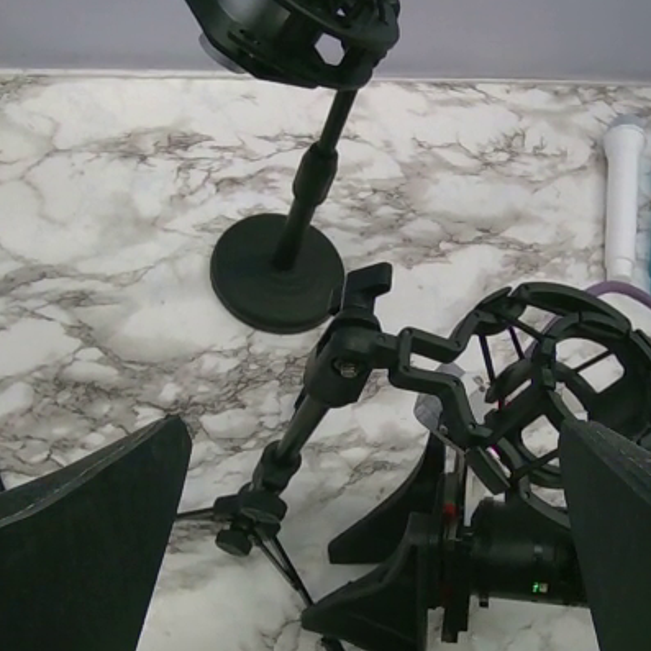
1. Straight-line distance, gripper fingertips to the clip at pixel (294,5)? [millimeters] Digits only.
179
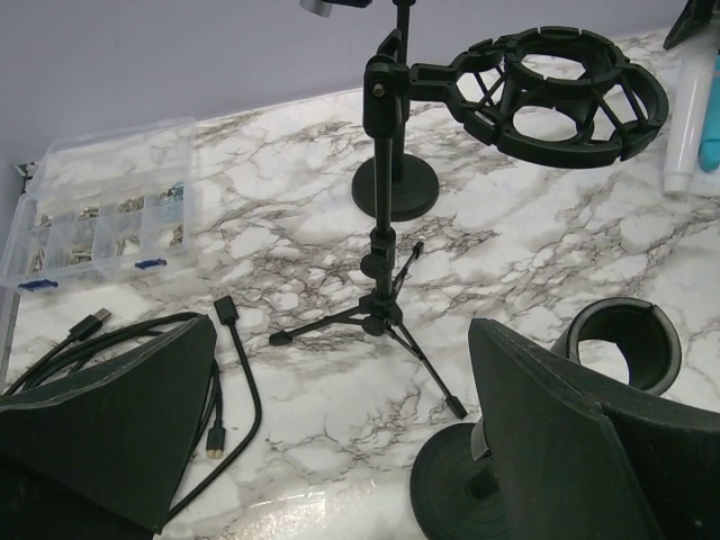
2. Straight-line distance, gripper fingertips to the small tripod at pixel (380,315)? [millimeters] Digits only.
250
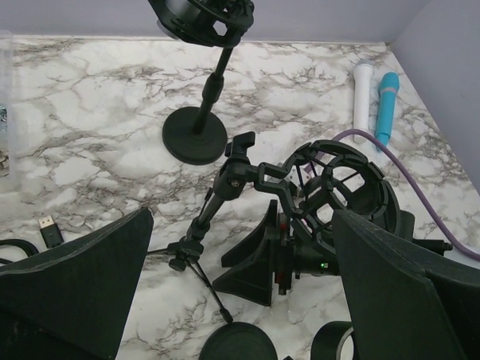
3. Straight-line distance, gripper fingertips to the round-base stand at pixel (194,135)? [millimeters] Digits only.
392
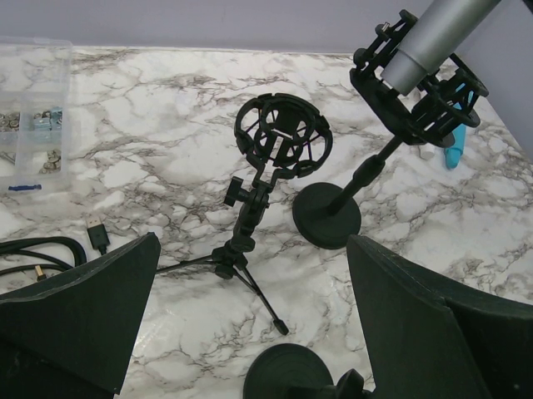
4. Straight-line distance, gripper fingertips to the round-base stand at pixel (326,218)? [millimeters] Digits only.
351
